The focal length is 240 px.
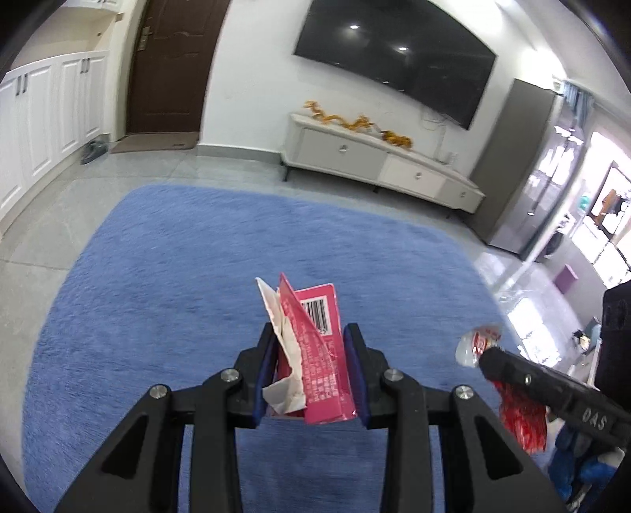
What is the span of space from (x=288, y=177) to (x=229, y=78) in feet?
2.707

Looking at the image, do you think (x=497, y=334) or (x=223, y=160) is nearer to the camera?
(x=497, y=334)

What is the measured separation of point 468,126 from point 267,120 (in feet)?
5.493

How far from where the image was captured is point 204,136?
1423 millimetres

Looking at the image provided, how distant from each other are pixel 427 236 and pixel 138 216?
0.452 metres

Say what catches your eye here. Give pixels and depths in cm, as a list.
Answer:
- pink box [325,355]: 9.3 cm

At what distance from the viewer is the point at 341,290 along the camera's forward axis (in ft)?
0.822

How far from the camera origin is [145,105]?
1.490 metres

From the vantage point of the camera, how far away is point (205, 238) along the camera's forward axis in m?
0.249

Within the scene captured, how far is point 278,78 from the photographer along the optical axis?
47.70 inches

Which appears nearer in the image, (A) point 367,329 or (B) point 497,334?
(B) point 497,334

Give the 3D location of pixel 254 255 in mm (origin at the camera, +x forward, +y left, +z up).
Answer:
(252, 61, 11)

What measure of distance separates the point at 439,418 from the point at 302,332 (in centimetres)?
6.7

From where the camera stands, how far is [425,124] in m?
1.565

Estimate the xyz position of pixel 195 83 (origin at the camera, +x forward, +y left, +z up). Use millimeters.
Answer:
(1489, 1027, 1605)

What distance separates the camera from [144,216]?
0.804 ft

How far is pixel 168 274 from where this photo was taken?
7.93 inches

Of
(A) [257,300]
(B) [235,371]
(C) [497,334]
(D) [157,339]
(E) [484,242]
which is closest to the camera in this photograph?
(B) [235,371]
